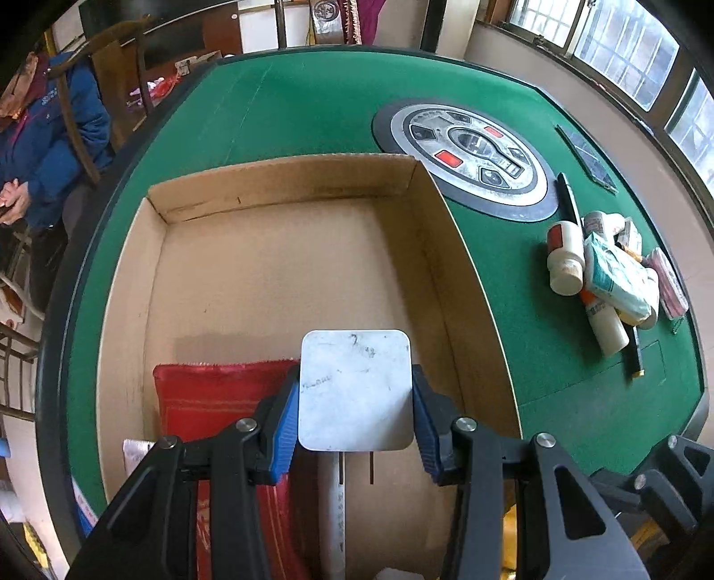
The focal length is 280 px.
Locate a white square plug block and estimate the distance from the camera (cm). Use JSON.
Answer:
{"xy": [355, 391], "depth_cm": 10.1}

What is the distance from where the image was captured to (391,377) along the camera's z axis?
0.339ft

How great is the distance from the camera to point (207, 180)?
15.5 cm

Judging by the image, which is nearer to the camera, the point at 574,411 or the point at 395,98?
the point at 574,411

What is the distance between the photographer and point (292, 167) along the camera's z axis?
6.39 inches

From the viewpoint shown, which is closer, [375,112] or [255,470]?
[255,470]

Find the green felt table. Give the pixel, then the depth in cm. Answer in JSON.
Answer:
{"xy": [313, 103], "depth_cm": 26.8}

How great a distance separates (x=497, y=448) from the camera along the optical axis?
63 millimetres

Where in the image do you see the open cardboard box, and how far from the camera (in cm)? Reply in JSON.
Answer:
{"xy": [286, 179], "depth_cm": 16.9}

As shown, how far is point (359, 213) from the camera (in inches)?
7.40

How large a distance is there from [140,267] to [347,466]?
177 millimetres

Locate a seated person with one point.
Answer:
(45, 134)

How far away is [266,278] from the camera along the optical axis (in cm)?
16.2

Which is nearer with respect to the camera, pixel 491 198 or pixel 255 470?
pixel 255 470

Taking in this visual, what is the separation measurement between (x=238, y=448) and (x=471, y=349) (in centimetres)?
11.9

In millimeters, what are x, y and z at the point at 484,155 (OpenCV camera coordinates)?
(138, -156, 242)

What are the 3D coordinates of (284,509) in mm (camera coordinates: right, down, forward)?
(-30, 89, 89)

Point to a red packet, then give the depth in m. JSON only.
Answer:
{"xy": [214, 402], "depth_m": 0.109}

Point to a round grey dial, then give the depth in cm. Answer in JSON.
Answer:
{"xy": [469, 165], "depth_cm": 22.9}

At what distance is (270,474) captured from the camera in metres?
0.06

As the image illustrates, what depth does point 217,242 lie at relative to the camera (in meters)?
0.17

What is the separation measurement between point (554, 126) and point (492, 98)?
137mm

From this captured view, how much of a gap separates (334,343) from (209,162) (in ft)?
0.75
